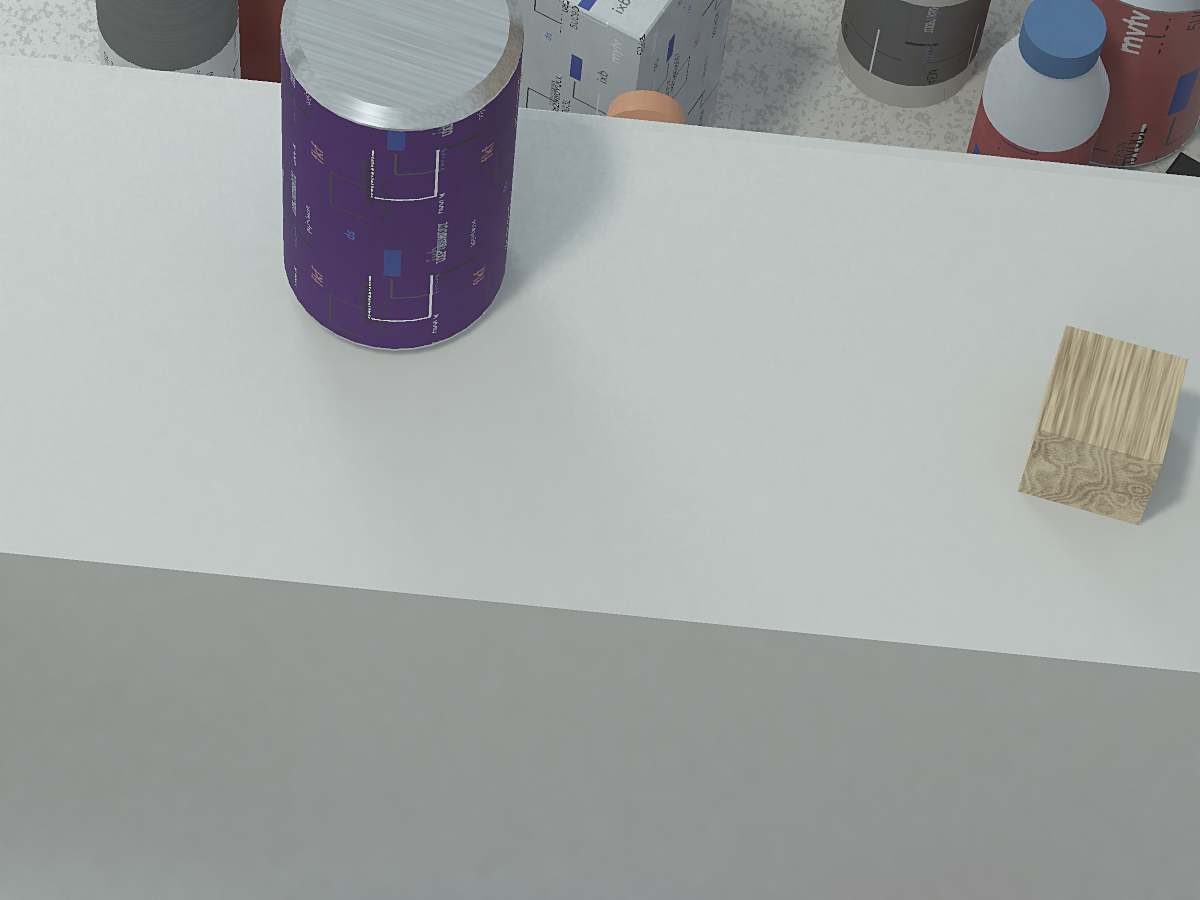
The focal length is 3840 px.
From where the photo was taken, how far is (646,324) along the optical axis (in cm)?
113.9

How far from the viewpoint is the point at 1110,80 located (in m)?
1.451

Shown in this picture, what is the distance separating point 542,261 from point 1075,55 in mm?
311

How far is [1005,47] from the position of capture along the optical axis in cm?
141.5

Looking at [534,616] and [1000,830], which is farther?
[1000,830]

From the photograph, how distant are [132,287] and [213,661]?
0.113 m

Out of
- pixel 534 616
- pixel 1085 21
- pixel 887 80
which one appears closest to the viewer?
pixel 534 616

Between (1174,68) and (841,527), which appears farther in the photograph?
(1174,68)

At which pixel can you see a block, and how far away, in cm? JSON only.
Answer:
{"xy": [1103, 425], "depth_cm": 108.9}

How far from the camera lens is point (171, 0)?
1354 millimetres

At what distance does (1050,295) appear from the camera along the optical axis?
1.153 meters

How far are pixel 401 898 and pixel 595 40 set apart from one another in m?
0.297

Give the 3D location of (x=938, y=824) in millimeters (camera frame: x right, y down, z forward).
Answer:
(105, 117, 1195)

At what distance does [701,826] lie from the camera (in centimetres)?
121.0

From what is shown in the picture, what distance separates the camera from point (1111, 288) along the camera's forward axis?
115.6cm

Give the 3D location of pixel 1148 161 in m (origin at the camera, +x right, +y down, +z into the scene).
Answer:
(0.214, -0.113, 1.498)

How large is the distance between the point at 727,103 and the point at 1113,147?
0.497 feet

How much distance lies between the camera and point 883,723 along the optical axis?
113.7 cm
